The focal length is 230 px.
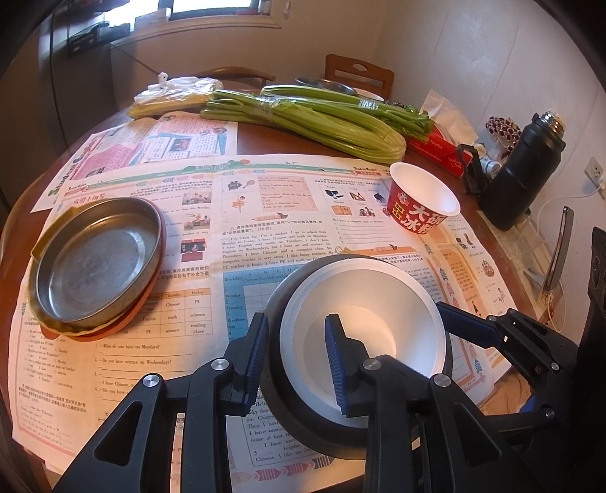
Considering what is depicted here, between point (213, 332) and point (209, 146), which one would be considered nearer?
point (213, 332)

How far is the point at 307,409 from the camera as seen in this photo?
103 mm

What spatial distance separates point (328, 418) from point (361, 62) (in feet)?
4.63

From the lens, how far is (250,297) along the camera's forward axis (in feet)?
0.61

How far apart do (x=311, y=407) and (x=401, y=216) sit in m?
0.24

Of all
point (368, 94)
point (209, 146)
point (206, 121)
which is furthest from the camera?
point (368, 94)

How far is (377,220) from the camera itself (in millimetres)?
274

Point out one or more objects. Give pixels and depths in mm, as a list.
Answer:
- dark grey bowl [280,303]: 139 mm
- orange plate [130,313]: 130 mm
- newspaper [265,212]: 242 mm

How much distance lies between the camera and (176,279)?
18.3 cm

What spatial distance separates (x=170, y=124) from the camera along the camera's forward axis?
0.34 m

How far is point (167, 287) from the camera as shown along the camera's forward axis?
0.583ft

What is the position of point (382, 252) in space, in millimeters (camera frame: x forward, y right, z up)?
(240, 89, 7)

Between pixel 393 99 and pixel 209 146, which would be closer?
pixel 209 146

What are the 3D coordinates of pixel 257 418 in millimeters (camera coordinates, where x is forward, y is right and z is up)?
(132, -28, -109)

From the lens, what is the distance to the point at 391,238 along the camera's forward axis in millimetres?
258

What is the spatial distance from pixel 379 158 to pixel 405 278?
0.28m

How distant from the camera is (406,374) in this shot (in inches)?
2.98

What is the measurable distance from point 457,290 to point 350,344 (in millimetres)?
214
